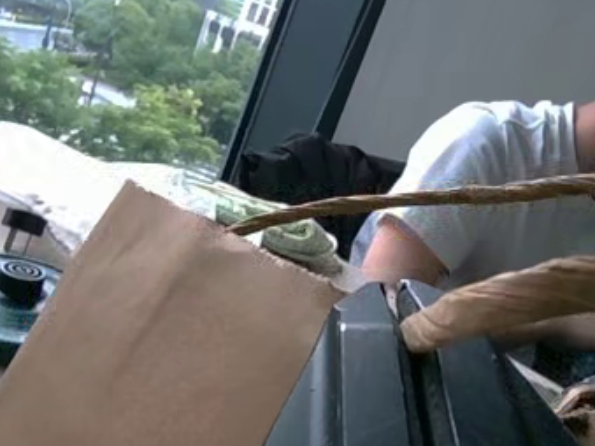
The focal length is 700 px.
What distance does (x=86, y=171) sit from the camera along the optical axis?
0.599 metres

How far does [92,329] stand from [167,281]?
0.073ft

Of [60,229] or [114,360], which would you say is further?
[60,229]

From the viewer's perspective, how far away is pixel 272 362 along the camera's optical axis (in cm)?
11.7

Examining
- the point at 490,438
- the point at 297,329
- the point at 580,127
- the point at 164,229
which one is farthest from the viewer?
the point at 580,127

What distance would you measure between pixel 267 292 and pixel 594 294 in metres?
0.066

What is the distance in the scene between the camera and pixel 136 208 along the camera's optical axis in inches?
6.60

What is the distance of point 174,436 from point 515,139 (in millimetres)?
845

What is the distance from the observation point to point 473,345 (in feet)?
0.241

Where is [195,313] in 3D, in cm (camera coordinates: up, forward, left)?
(-1.8, 13.3, 1.9)

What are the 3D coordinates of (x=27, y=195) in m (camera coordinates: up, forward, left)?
(0.020, 0.549, 0.209)

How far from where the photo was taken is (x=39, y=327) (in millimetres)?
167

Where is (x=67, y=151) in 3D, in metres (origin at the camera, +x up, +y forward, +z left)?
(0.061, 0.620, 0.200)

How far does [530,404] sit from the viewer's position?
0.068 m

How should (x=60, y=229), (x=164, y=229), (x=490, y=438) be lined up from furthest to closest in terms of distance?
(x=60, y=229), (x=164, y=229), (x=490, y=438)

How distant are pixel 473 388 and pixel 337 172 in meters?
1.049

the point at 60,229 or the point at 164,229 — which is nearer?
the point at 164,229

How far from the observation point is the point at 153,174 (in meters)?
0.705

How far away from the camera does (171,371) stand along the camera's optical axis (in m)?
0.129

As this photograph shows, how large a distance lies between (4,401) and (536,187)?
128mm

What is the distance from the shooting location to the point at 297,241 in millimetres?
738

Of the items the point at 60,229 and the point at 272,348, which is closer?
the point at 272,348
